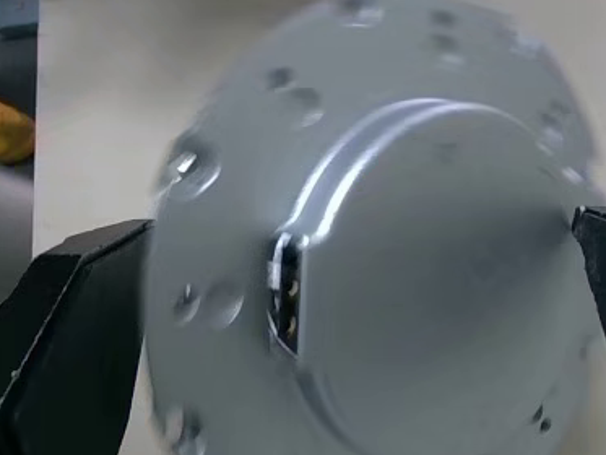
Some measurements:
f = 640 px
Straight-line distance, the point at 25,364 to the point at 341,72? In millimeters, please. About 56mm.
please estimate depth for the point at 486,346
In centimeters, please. About 10.6cm.
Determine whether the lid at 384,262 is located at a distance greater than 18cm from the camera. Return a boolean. False
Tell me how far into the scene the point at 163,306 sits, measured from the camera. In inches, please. About 3.3in.
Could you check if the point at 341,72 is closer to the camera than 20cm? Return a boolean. True
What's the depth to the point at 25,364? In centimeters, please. About 6.4cm.
